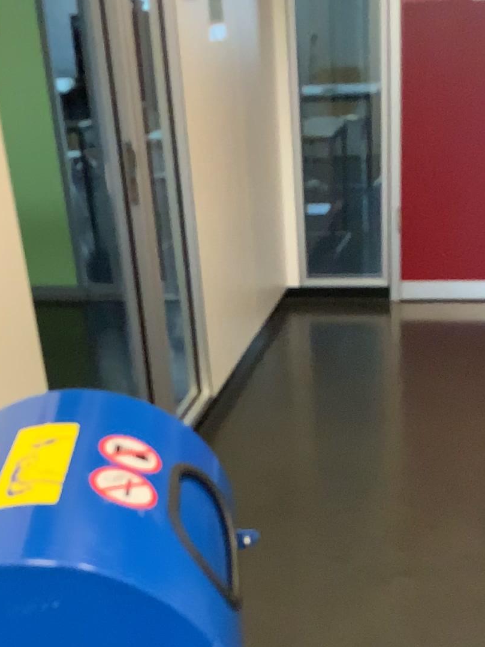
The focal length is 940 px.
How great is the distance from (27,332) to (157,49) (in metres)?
1.60

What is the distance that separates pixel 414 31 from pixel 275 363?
1697 millimetres

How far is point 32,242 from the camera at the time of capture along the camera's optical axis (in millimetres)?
5050

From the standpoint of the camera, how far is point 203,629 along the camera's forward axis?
82cm

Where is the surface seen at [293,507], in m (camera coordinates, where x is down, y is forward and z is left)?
(0.58, 2.92, -0.16)

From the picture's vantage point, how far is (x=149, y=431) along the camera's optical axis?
1.05m

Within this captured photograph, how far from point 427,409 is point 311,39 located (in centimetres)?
235

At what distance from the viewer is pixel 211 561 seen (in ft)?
3.15

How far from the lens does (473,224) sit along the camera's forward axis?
15.4 feet

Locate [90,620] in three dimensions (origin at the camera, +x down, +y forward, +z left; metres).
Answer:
(0.26, 0.80, 0.13)

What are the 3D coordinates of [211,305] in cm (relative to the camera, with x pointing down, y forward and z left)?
(-7, 368, 12)

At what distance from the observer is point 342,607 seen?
242 centimetres

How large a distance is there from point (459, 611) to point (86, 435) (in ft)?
5.46

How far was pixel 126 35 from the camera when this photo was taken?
320 cm

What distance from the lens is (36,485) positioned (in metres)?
0.89

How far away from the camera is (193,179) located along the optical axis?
355 centimetres
